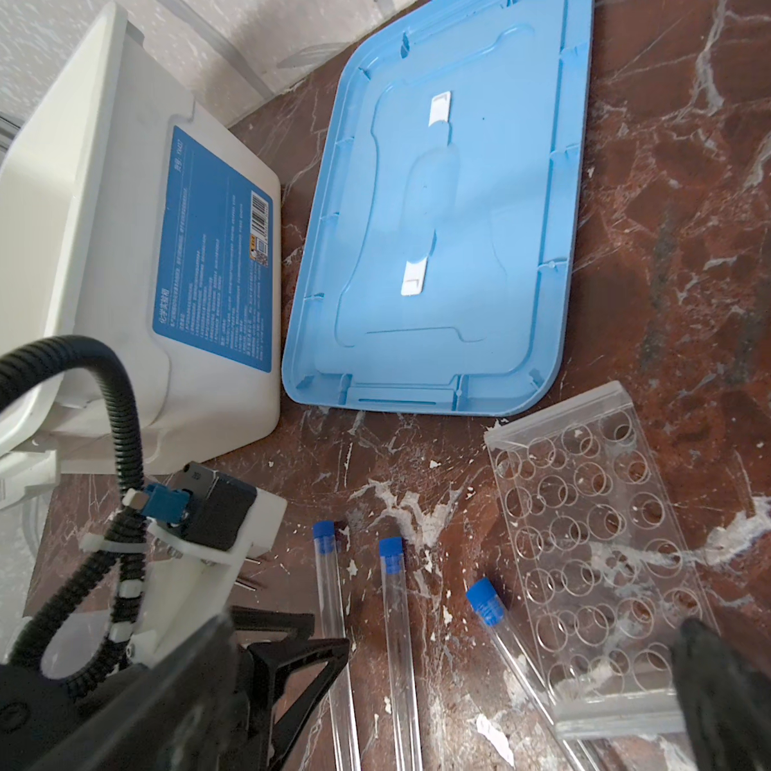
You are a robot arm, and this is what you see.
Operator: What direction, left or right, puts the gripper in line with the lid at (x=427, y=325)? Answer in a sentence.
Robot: The lid at (x=427, y=325) lies to the gripper's left.
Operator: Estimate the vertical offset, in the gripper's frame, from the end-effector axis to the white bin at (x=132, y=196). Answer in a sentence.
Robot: The up/down move of the end effector in its own frame that lines it up with the white bin at (x=132, y=196) is 6.3 centimetres up.
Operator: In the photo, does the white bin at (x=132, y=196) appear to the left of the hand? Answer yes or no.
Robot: Yes
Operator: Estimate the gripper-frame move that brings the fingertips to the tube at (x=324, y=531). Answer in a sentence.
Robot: In the end effector's own frame, reaching the tube at (x=324, y=531) takes a move of 8.7 centimetres to the left, 14.4 centimetres down and 18.0 centimetres forward.
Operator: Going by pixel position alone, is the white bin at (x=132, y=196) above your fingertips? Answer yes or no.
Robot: Yes.
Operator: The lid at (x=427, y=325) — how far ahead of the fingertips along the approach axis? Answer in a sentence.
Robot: The forward offset of the lid at (x=427, y=325) from the gripper's fingertips along the tool axis is 24.0 centimetres.
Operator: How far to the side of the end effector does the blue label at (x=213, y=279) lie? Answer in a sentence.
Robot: The arm's lateral step to align the jaws with the blue label at (x=213, y=279) is 18.6 centimetres to the left.
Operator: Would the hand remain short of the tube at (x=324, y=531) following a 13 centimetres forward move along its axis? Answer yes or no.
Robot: Yes
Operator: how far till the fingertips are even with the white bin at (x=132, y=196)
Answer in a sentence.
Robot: Counting only the direction the gripper points, the white bin at (x=132, y=196) is ahead of the jaw tips by 27.3 centimetres.
